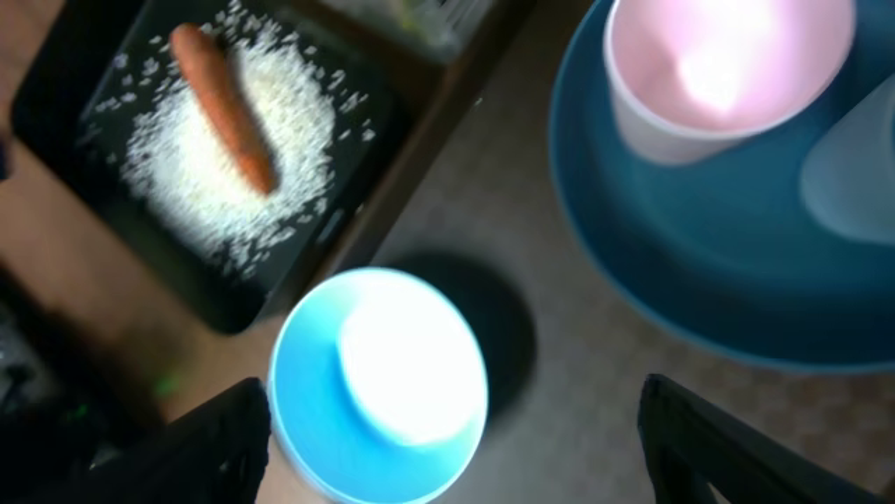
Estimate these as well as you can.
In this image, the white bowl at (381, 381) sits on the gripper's left.
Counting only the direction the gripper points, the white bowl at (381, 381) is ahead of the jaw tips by fourteen centimetres.
